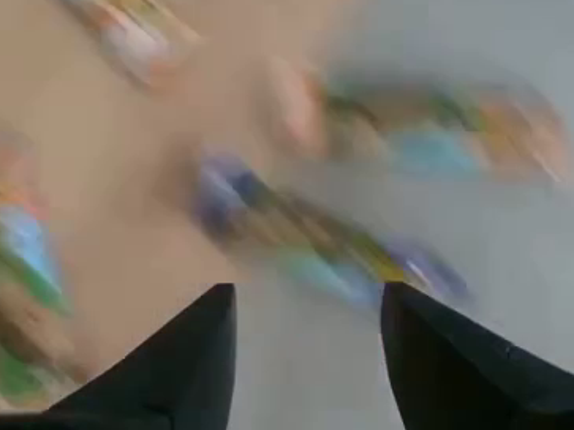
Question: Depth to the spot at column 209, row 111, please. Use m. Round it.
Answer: 0.25

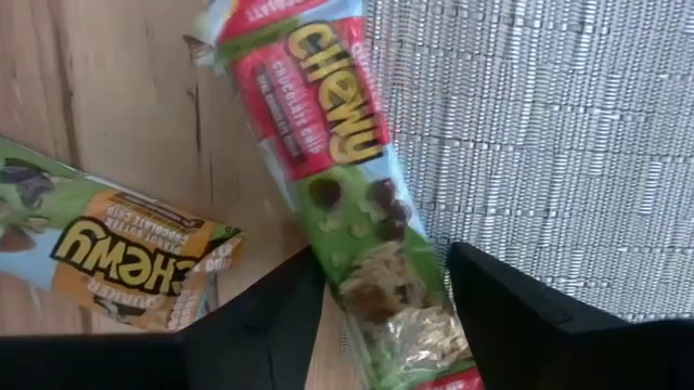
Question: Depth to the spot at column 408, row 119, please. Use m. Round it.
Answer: 0.09

